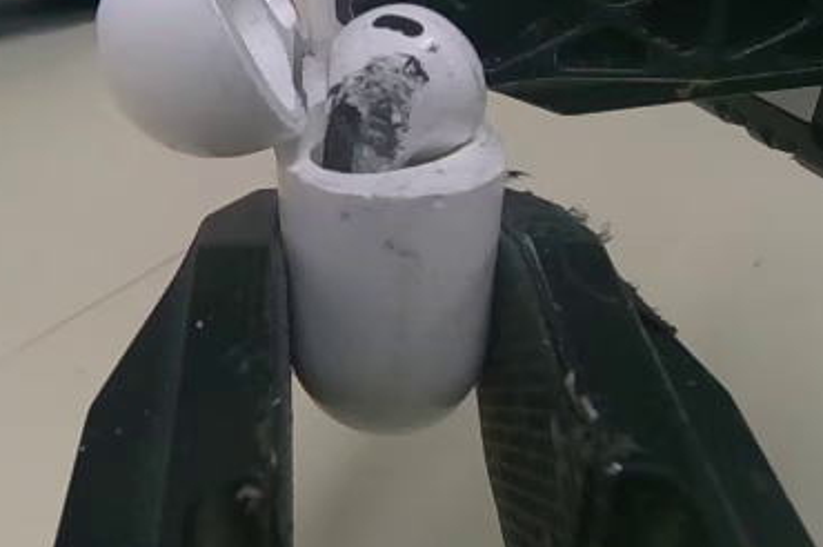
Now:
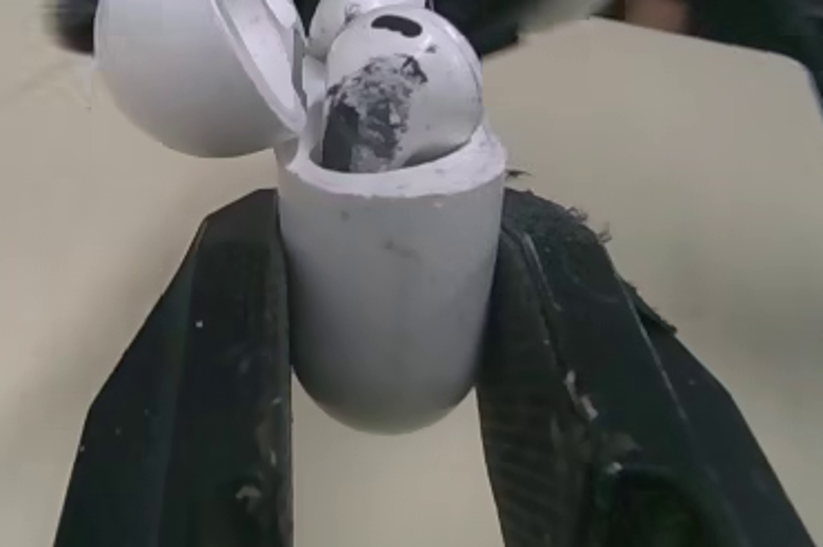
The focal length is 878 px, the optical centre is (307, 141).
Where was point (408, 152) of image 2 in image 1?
moved
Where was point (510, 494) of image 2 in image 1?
on the gripper
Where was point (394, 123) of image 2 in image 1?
moved
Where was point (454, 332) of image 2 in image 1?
on the gripper
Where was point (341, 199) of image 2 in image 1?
moved
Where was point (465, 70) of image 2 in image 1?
on the gripper
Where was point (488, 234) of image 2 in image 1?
on the gripper
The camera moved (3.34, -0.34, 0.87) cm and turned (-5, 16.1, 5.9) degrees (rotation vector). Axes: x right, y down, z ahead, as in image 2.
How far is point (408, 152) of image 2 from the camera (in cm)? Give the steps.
Match in image 1: it moved, so can't triangulate
Depth ≈ 7.3 cm
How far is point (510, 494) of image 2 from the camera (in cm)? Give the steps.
Match in image 1: it moves with the camera, so can't triangulate
Depth ≈ 7.2 cm
